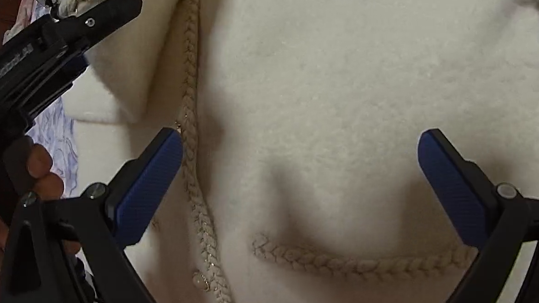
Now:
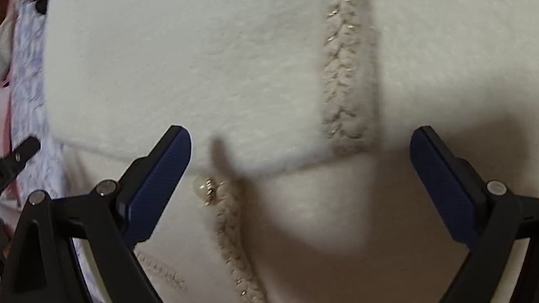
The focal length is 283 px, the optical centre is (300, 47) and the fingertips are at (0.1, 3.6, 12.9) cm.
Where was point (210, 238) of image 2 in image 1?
[179, 182]
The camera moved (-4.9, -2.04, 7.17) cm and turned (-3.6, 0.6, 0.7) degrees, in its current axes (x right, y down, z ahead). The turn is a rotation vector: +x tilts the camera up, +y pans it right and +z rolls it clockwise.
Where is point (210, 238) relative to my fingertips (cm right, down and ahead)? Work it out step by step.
In image 1: (179, 182)
Lens distortion: too large to triangulate
Depth by eye ≈ 14.2 cm
Right of the camera ≈ -5.7 cm
Down from the camera ≈ 12.1 cm
From the fingertips = (right, down, depth) - fingertips = (-5.7, 12.1, 14.2) - (0.1, 3.6, 12.9) = (-5.8, 8.5, 1.3) cm
Between the fingers? no
